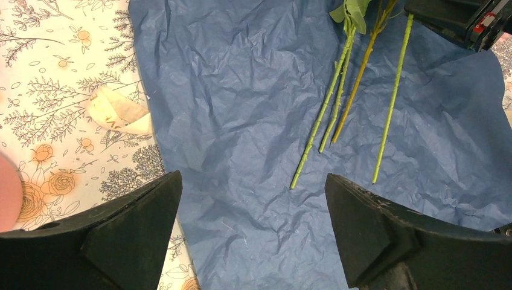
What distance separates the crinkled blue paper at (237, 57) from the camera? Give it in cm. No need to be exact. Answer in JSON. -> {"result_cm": 34}
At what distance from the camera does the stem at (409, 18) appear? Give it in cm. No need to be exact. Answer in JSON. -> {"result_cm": 32}
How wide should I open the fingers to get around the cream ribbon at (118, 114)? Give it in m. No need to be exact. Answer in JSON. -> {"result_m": 0.04}
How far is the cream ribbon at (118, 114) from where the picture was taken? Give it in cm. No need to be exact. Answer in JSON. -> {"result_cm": 31}
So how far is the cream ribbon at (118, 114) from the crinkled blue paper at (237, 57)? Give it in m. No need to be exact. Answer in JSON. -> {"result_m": 0.16}
